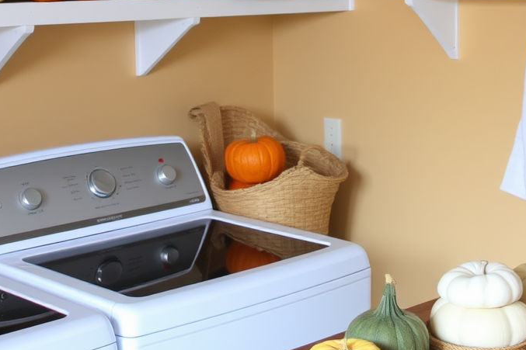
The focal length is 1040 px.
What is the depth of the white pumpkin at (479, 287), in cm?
164.7
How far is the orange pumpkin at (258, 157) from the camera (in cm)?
284.2
